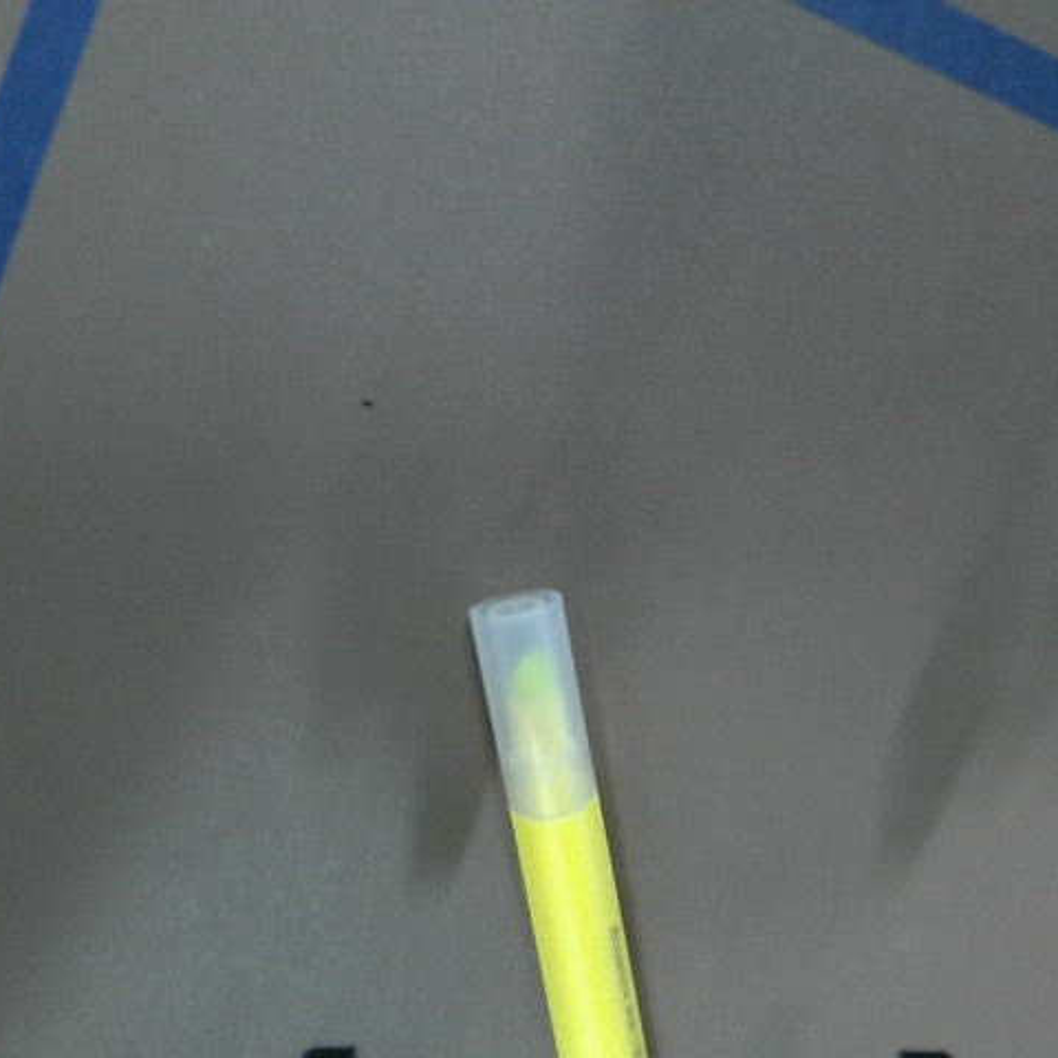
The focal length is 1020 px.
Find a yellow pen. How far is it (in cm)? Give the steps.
Position in the image: (519, 629)
Edges: (517, 837), (602, 821)
Apparent span = √((602 - 517)² + (837 - 821)²) = 86 px
Physical span ≈ 1.5 cm
Distance = focal length · physical span / apparent span = 1020 · 1.5 / 86 = 17.8 cm
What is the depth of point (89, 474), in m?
0.170
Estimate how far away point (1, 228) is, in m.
0.163
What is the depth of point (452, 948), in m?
0.186
